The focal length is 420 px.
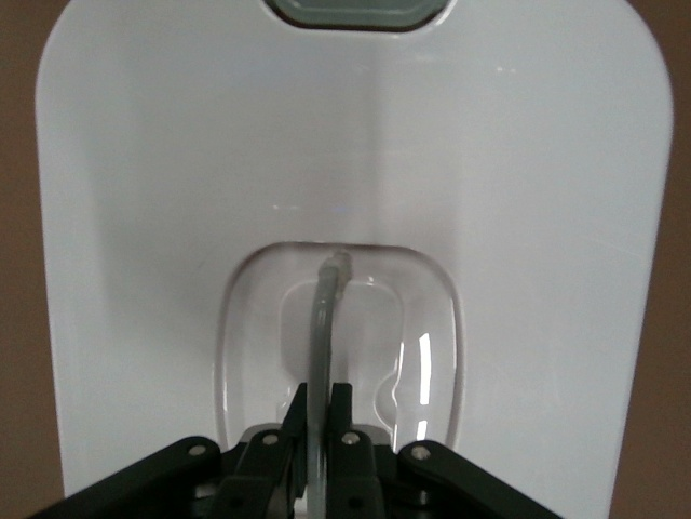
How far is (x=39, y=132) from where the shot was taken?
184mm

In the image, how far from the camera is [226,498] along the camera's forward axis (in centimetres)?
8.7

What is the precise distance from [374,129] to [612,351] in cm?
15.4

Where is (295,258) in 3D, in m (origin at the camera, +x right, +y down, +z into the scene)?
(-0.024, -0.002, 0.188)

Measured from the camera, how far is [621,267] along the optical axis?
192 mm

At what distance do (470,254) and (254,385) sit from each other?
0.12 meters

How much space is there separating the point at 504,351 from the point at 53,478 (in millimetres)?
238

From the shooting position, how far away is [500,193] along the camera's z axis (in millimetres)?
187

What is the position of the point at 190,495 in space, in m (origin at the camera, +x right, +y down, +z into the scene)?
(-0.040, 0.059, 0.106)

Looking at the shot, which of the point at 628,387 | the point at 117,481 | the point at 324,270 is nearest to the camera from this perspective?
the point at 117,481

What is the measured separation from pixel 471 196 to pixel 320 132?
0.07 meters

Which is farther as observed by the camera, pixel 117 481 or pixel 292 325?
pixel 292 325

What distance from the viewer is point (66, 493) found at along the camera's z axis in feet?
0.71

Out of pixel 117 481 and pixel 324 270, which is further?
pixel 324 270

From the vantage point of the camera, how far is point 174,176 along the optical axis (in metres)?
0.19

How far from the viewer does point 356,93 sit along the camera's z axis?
0.18 m

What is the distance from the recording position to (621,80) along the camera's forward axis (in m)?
0.18
